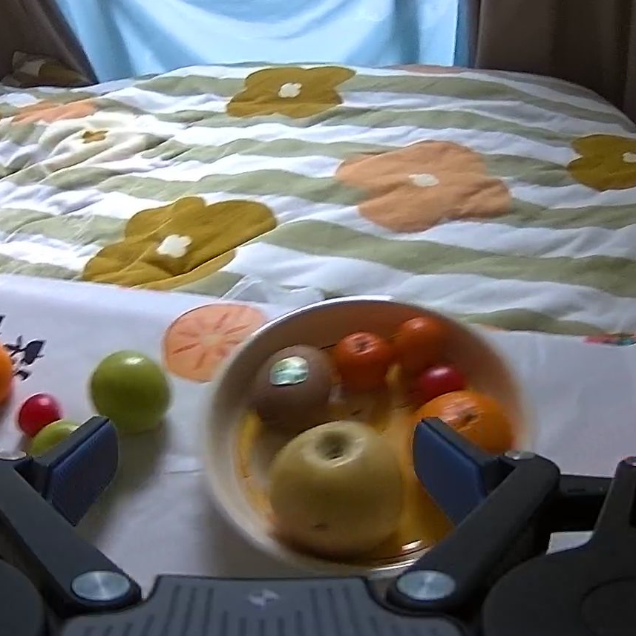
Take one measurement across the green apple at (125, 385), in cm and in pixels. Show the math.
Real size ≈ 5.5 cm
Endpoints: (100, 363), (163, 419)
Size in the image = sqrt((163 - 100)^2 + (419 - 363)^2) = 84 px
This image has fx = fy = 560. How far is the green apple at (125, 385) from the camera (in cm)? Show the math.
Distance = focal length * real size / size in the image = 560 * 5.5 / 84 = 36.7 cm
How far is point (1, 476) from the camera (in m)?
0.083
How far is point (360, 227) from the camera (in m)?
0.801
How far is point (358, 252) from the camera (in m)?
0.762
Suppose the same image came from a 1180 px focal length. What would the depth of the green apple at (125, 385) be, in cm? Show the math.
Distance = focal length * real size / size in the image = 1180 * 5.5 / 84 = 77.3 cm
